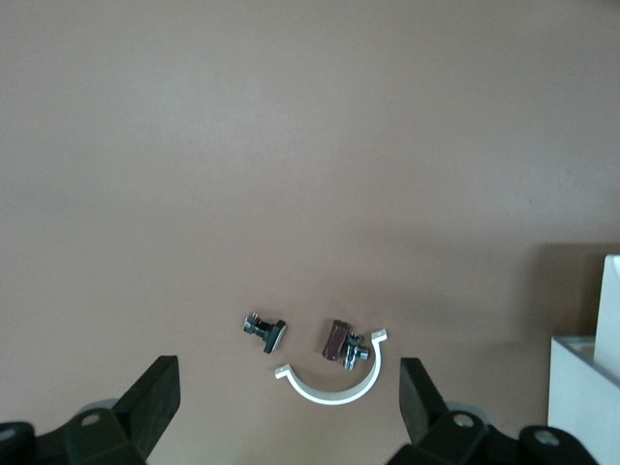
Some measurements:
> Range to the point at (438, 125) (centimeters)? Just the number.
56.9
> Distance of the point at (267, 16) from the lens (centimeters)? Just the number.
55.6
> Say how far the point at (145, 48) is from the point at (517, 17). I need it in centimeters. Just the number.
55.5
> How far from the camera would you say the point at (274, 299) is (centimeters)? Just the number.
63.0
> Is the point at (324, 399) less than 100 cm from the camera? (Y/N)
Y.
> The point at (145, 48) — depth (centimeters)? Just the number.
57.2
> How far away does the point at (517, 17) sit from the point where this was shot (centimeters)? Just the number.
53.8
